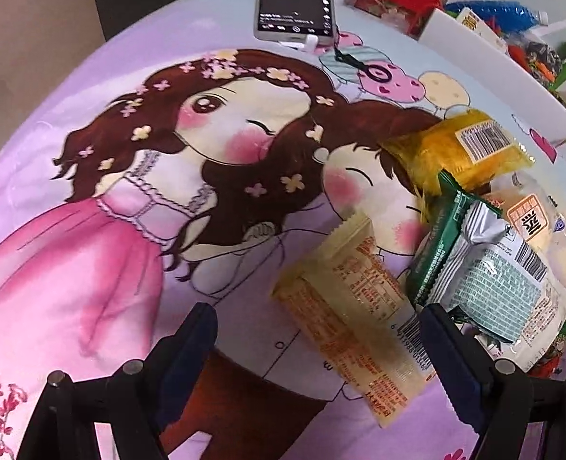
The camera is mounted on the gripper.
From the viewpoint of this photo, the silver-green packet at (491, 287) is 11.3 centimetres away.
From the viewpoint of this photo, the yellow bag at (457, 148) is 15.8 centimetres away.
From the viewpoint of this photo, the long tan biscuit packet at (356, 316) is 12.4 centimetres away.
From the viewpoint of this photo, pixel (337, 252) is 14.0 centimetres away.
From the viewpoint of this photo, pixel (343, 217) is 17.1 centimetres away.
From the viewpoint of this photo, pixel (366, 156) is 18.9 centimetres away.
